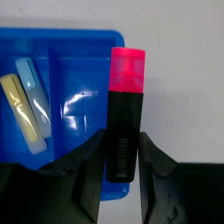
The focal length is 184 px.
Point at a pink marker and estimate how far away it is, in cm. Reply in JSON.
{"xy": [126, 70], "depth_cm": 12.4}
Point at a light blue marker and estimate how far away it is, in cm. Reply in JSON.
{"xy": [33, 100], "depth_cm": 25.7}
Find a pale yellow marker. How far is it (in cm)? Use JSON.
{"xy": [19, 112], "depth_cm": 25.2}
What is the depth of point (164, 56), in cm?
30.6
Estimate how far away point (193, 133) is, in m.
0.319
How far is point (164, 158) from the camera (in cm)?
8.8
